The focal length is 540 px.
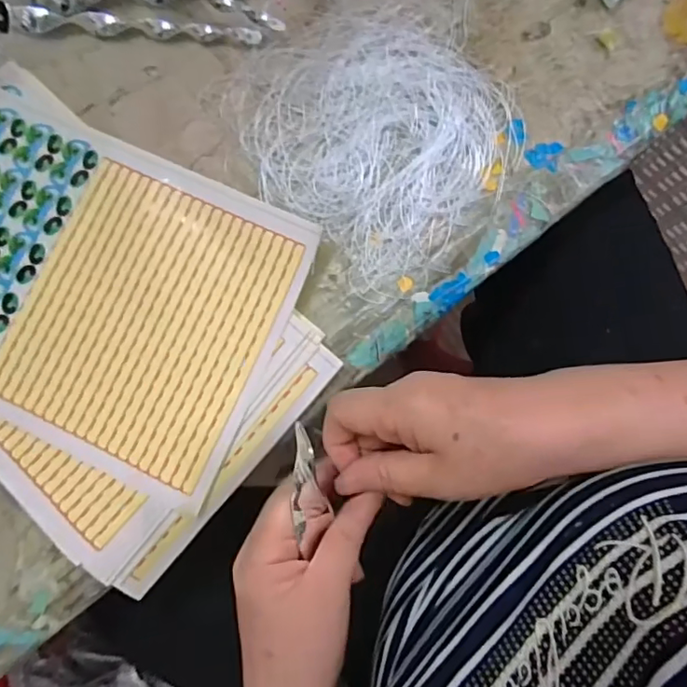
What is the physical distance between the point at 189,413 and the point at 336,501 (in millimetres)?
149

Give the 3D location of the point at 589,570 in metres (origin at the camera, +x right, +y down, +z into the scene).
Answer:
(0.098, 0.088, 0.225)

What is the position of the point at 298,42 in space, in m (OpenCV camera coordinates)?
(-0.036, -0.242, 0.408)

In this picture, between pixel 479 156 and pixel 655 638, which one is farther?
pixel 479 156

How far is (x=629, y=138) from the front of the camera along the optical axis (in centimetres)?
37.6

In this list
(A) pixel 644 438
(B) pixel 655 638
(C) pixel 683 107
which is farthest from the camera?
(C) pixel 683 107

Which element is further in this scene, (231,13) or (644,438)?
(231,13)

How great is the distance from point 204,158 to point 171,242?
0.073 meters

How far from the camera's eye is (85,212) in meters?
0.412

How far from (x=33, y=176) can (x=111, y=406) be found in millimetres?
190

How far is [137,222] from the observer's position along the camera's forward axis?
1.342 feet

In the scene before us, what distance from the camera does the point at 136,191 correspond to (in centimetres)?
40.9

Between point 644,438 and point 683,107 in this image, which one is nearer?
point 644,438

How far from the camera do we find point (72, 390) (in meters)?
0.412

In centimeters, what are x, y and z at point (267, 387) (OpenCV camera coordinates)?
(-5.4, 2.8, 39.4)

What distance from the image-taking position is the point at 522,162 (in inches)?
15.16

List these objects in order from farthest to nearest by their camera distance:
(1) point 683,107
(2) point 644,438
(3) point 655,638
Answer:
(1) point 683,107 > (2) point 644,438 > (3) point 655,638

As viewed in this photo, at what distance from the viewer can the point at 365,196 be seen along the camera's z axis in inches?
15.52

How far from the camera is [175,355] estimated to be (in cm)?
40.6

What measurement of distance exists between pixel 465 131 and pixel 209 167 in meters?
0.200

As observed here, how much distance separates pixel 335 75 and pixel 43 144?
23.6cm

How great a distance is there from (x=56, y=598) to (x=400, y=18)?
496mm

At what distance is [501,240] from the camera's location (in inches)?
15.28
